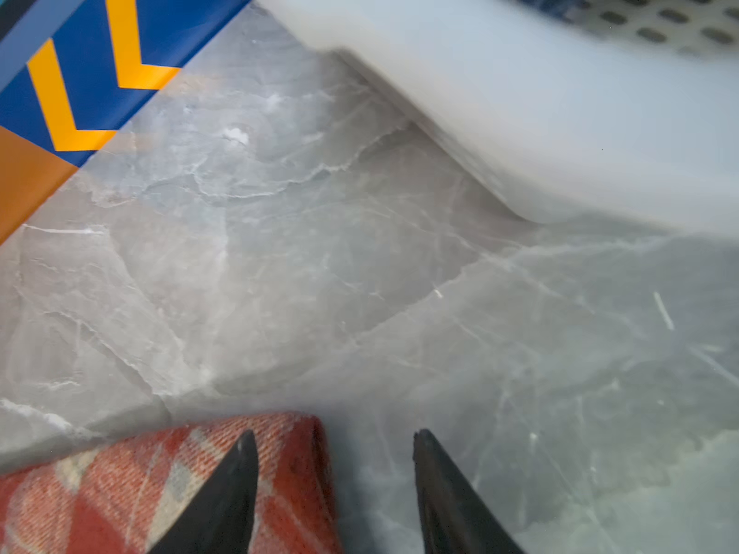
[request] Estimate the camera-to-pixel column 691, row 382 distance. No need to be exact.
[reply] 11 centimeters
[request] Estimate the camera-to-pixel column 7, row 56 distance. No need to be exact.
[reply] 19 centimeters
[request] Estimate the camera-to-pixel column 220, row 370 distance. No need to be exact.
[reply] 15 centimeters
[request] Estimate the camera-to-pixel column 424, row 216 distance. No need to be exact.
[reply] 14 centimeters
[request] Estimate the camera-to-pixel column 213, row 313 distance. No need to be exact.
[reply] 16 centimeters
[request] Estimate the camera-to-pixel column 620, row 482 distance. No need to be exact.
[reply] 11 centimeters
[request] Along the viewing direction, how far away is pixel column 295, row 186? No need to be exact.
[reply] 17 centimeters
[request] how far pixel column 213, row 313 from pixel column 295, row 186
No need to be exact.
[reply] 8 centimeters
